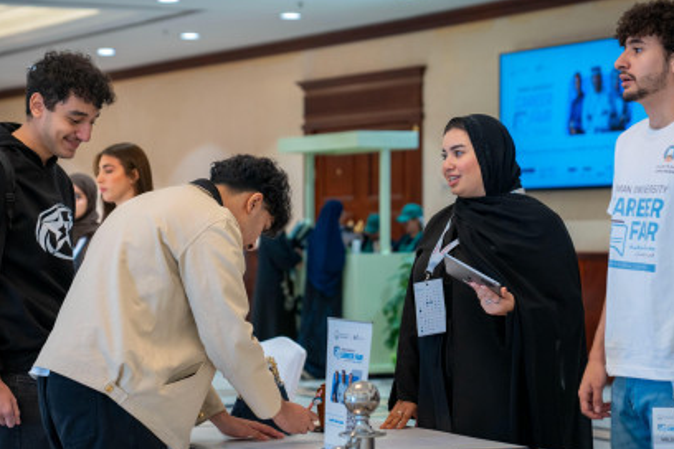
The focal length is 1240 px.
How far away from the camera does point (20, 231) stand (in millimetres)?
3006

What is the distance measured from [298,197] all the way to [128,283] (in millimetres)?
10733

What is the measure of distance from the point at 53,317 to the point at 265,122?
10747 millimetres

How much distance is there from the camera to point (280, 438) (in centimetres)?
291

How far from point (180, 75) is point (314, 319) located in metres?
5.60

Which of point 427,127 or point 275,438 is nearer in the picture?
point 275,438

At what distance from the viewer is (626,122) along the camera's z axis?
9617mm

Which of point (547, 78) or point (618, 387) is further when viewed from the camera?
point (547, 78)

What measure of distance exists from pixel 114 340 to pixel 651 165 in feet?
3.89

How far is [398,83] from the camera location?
11.9 metres

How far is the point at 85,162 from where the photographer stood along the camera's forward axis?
16625 millimetres

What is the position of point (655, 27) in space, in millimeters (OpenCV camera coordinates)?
(687, -426, 2711)

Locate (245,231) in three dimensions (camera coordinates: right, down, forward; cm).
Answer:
(-20, 2, 275)

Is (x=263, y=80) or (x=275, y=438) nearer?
(x=275, y=438)

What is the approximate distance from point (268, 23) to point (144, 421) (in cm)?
993

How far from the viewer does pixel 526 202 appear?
10.8 feet

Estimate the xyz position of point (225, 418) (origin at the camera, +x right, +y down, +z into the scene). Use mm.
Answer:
(-256, 446, 2847)

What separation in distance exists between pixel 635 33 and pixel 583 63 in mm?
7441

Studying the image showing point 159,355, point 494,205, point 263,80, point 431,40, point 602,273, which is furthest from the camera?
point 263,80

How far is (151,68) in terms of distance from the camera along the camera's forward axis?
15.4 m

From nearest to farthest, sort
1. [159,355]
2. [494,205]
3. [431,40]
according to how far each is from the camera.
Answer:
[159,355]
[494,205]
[431,40]

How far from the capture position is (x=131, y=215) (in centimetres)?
259

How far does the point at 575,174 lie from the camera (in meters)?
10.2
